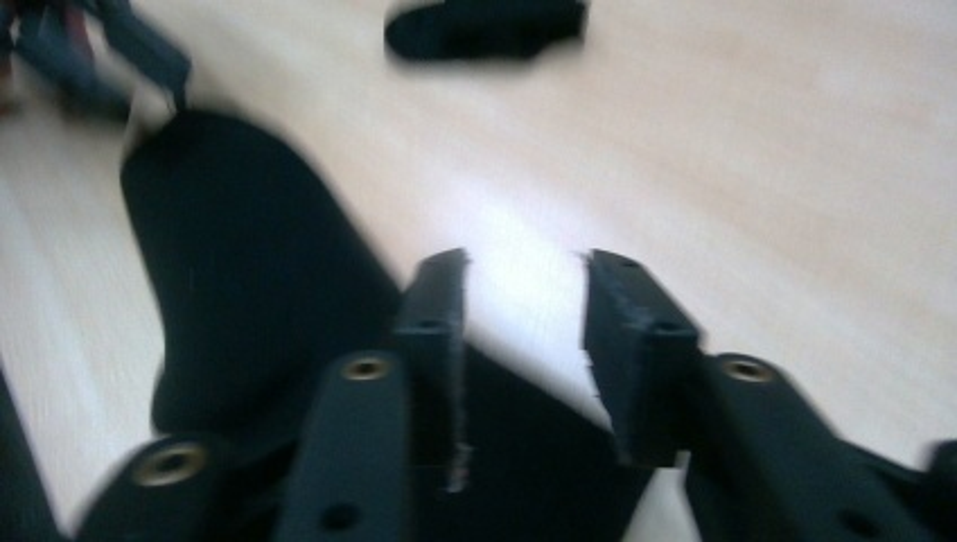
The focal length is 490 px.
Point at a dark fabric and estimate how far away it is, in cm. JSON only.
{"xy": [457, 28], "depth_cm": 25.0}
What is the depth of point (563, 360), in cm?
16.6
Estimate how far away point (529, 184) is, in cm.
21.5
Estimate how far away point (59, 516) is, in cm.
15.0
